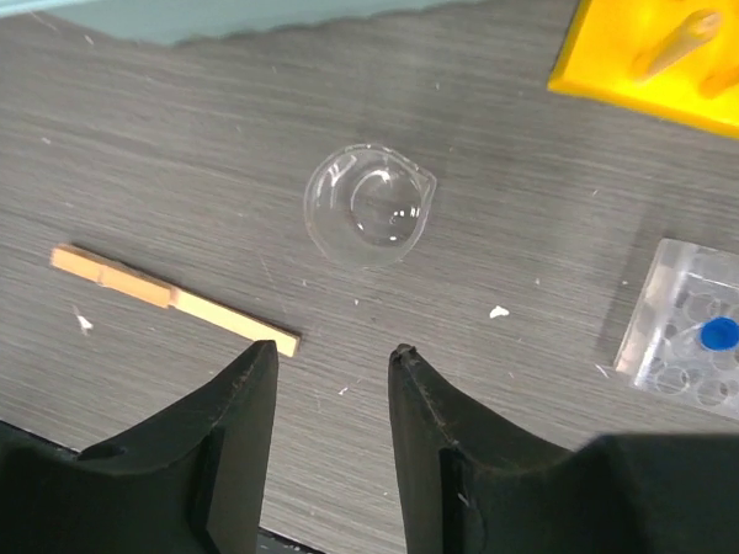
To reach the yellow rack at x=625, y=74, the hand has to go right.
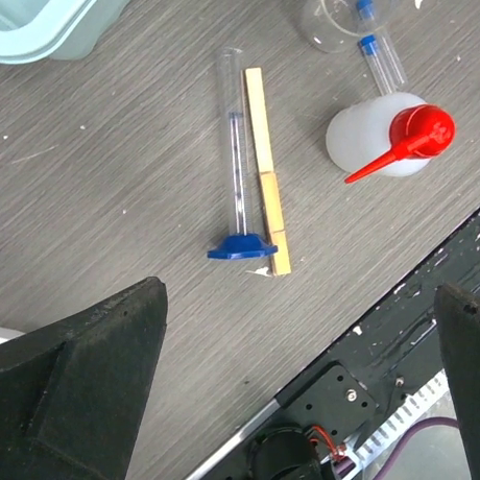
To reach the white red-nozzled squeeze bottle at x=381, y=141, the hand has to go right.
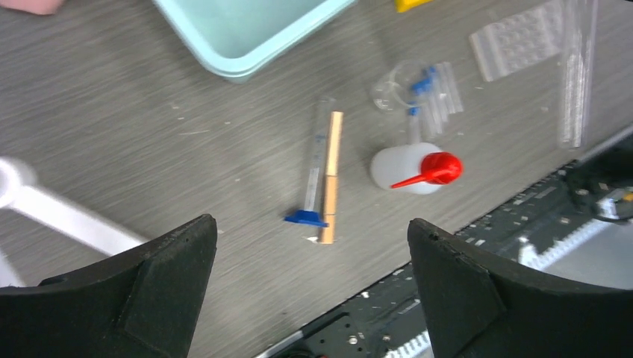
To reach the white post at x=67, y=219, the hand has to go left.
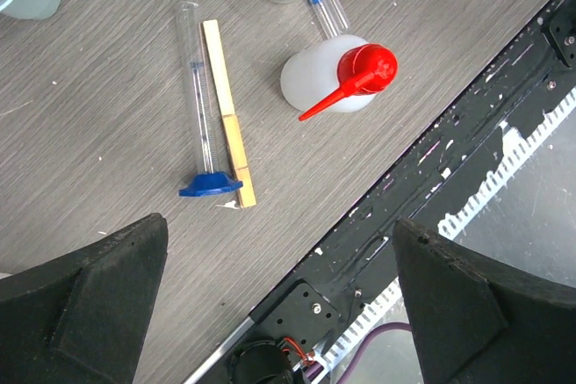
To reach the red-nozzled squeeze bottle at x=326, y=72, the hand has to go right.
